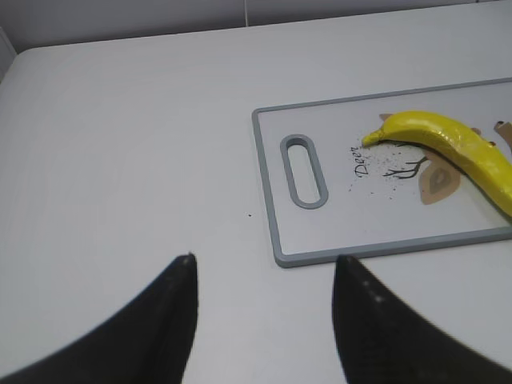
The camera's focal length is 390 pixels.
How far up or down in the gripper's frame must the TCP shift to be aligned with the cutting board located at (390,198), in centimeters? Down: 8.7 centimetres.
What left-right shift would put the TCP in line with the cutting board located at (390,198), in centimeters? Right: 13.3 centimetres.
